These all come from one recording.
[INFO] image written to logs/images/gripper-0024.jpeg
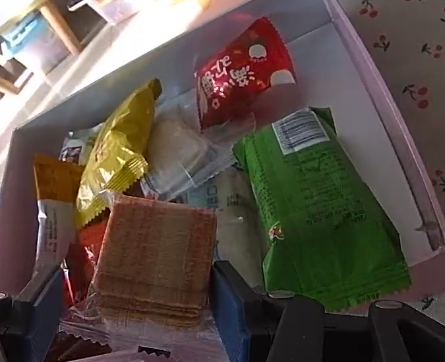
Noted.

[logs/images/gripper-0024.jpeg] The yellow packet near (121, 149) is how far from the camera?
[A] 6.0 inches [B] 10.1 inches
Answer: [B] 10.1 inches
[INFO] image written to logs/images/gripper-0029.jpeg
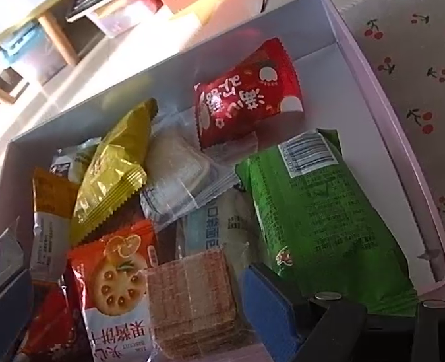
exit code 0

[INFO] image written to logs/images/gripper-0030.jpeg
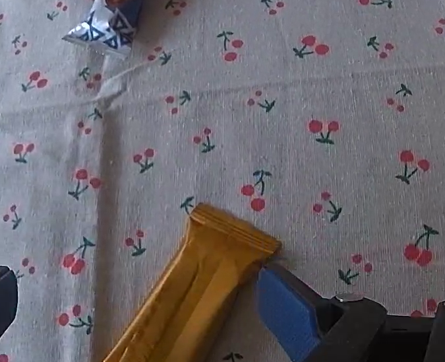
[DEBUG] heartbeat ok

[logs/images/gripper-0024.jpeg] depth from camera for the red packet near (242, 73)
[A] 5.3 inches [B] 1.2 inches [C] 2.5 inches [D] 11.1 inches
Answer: [D] 11.1 inches
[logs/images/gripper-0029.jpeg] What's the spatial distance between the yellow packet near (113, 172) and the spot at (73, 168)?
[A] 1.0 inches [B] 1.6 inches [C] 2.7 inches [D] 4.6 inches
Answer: [C] 2.7 inches
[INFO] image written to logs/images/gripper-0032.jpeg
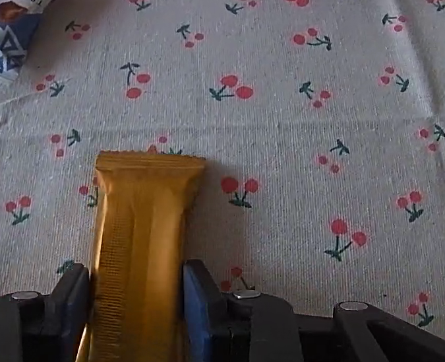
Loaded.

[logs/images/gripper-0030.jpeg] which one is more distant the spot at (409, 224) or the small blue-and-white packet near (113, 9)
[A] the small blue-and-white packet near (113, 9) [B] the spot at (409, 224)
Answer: [A] the small blue-and-white packet near (113, 9)
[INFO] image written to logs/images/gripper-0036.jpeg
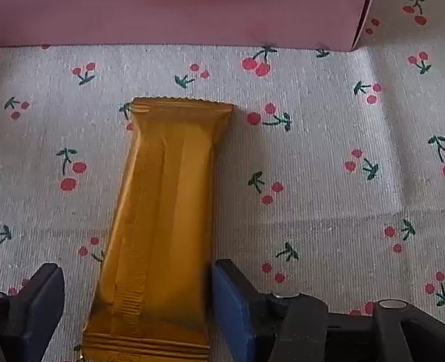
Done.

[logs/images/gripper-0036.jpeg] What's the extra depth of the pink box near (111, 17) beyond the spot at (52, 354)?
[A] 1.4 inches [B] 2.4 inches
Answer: [A] 1.4 inches
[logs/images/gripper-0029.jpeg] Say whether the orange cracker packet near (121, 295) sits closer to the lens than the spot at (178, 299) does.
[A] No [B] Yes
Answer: [A] No
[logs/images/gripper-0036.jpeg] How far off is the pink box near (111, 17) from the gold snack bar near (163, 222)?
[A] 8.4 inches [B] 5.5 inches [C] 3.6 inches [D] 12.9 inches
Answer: [C] 3.6 inches
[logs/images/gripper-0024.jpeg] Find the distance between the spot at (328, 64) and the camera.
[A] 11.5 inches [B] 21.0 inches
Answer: [A] 11.5 inches
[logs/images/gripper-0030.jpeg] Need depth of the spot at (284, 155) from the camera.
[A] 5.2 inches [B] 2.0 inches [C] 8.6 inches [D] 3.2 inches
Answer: [C] 8.6 inches
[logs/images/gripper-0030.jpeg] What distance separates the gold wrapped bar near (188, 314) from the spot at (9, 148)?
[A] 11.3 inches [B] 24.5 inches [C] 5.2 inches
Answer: [C] 5.2 inches
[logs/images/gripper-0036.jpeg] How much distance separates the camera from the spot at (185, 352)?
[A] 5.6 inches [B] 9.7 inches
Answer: [A] 5.6 inches
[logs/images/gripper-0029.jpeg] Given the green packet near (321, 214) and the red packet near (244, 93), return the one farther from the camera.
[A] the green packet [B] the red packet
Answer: [B] the red packet
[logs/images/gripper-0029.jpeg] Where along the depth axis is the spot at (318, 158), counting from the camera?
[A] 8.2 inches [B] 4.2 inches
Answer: [A] 8.2 inches
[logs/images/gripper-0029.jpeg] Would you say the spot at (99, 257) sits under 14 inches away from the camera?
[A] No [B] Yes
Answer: [B] Yes
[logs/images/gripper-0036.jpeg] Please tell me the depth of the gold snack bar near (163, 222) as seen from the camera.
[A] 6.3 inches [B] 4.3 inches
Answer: [A] 6.3 inches
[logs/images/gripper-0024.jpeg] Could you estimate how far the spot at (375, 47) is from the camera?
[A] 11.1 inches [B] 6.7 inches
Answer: [A] 11.1 inches
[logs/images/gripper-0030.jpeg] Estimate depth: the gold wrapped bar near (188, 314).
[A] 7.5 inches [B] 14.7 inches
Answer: [A] 7.5 inches
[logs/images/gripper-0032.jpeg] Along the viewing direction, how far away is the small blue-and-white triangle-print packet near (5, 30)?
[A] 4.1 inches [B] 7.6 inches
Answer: [B] 7.6 inches
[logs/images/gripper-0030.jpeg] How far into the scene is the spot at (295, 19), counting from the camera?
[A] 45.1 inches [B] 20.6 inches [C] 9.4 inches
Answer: [C] 9.4 inches
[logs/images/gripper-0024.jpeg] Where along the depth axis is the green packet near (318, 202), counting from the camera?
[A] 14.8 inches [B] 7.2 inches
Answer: [B] 7.2 inches
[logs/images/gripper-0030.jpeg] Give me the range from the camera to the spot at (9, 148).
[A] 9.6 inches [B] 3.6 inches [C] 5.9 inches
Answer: [A] 9.6 inches
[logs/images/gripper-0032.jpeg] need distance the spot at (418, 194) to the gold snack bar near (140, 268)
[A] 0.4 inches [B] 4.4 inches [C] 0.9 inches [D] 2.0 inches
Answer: [B] 4.4 inches
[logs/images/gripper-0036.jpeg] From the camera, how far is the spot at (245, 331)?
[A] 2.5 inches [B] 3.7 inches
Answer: [B] 3.7 inches
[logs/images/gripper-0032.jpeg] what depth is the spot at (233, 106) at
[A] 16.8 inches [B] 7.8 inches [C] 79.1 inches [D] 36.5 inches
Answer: [B] 7.8 inches
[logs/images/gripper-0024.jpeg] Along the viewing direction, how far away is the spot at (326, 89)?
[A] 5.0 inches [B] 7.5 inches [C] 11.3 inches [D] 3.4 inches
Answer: [C] 11.3 inches
